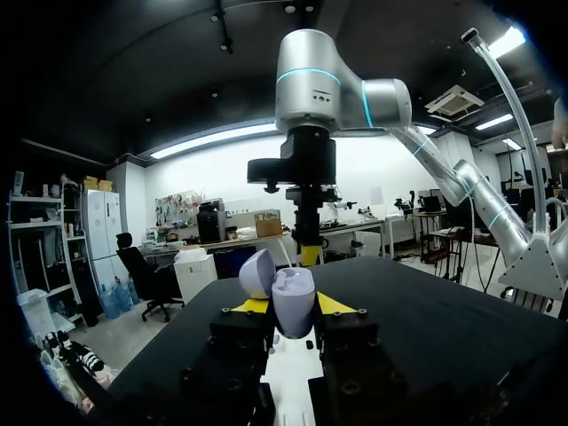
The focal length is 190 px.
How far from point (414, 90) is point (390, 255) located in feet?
11.064

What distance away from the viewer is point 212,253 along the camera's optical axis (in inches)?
105.26

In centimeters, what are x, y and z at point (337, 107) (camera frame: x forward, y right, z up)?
(21.5, 5.5, 15.7)

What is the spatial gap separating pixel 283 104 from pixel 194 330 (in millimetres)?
452

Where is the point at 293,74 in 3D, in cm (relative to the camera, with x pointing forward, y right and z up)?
(19.5, -0.5, 20.3)

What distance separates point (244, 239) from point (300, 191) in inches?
95.35

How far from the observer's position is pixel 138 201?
2728 millimetres

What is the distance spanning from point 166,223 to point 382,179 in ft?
13.891

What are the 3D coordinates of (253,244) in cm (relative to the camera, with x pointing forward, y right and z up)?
(294.5, -70.1, -33.7)

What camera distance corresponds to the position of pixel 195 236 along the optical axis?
295.9cm

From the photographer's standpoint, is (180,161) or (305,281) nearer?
(305,281)

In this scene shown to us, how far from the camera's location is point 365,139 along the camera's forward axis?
10.659 feet

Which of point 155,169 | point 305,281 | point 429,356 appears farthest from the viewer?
point 155,169

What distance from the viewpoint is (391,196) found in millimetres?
3225

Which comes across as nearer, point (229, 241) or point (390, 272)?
point (390, 272)

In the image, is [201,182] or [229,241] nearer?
[229,241]

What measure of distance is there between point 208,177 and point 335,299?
3298mm

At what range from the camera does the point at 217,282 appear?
65.5 centimetres

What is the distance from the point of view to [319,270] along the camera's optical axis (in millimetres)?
667

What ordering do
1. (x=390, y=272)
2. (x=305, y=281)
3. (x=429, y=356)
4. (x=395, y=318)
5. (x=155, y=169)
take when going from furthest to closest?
(x=155, y=169)
(x=390, y=272)
(x=395, y=318)
(x=429, y=356)
(x=305, y=281)

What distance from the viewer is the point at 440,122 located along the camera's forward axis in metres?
2.791

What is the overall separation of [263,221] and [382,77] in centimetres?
329.1

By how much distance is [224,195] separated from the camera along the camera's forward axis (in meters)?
3.066
